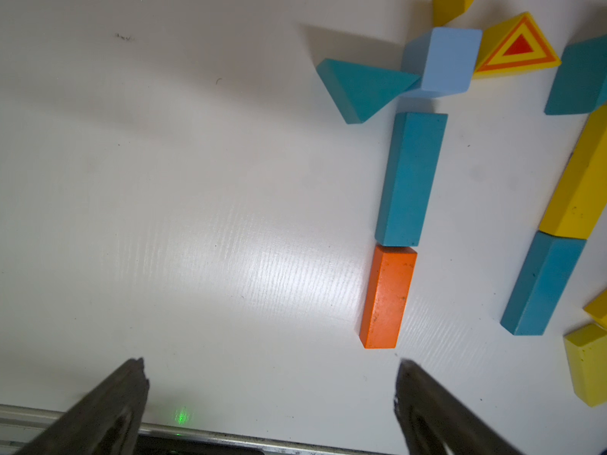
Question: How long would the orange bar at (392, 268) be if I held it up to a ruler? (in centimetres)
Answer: It measures roughly 9.0 centimeters.

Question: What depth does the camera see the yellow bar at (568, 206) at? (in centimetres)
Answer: About 19.7 centimeters.

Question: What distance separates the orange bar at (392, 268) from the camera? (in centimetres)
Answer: Its depth is about 20.5 centimeters.

